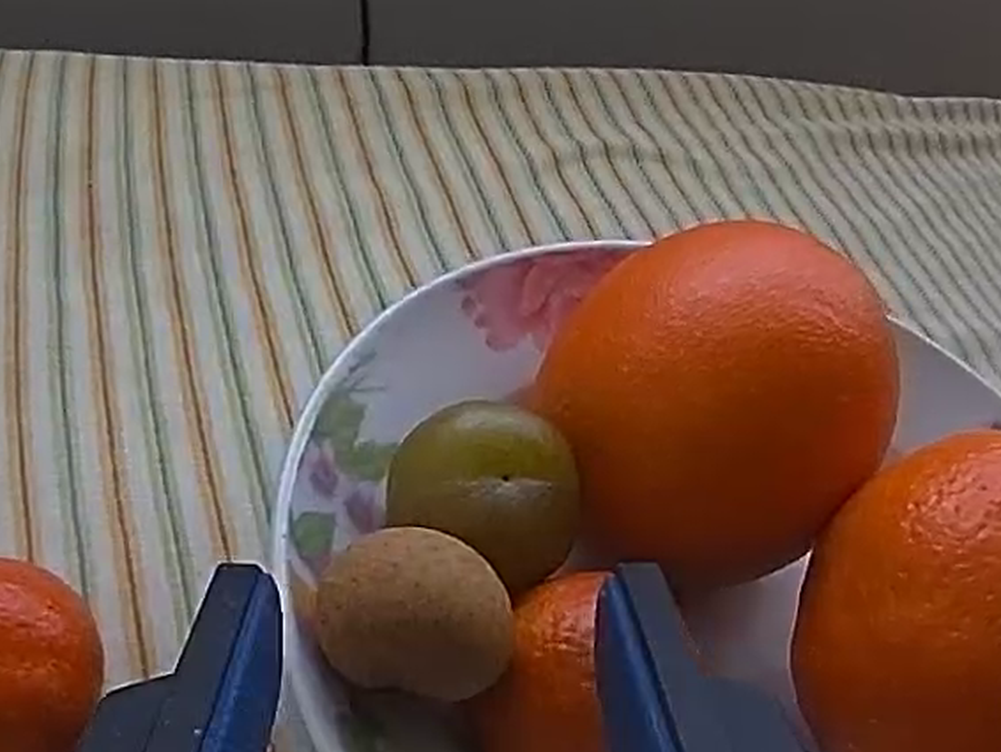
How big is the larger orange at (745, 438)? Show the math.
Real size ~ 6.2 cm
Opposite edges: (655, 240), (799, 554)
Apparent size = sqrt((799 - 655)**2 + (554 - 240)**2) = 345 px
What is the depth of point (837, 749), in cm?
15.3
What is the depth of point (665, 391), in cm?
17.5
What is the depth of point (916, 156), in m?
0.376
